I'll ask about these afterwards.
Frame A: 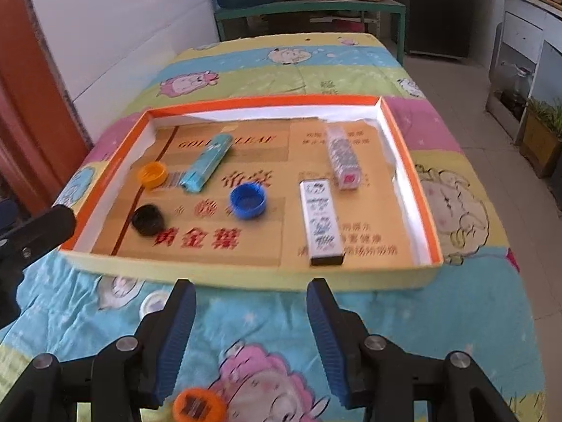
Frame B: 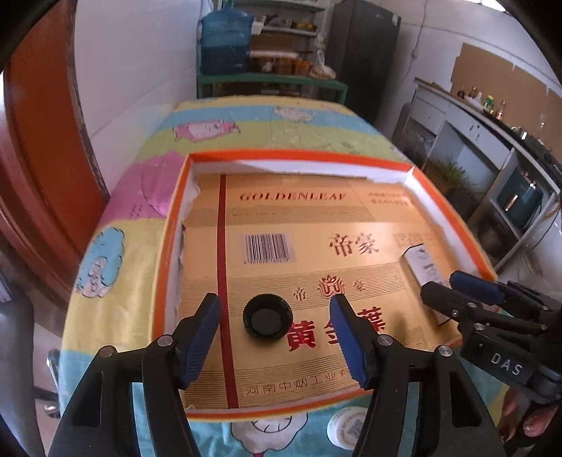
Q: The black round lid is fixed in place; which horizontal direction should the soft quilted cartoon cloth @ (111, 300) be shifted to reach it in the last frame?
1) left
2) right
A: 2)
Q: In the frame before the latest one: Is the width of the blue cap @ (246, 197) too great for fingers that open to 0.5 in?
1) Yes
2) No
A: 1)
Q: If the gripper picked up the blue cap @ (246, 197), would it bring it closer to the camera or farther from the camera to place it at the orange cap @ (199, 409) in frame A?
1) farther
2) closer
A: 2)
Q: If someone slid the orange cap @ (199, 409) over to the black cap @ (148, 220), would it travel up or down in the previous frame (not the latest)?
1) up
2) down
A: 1)
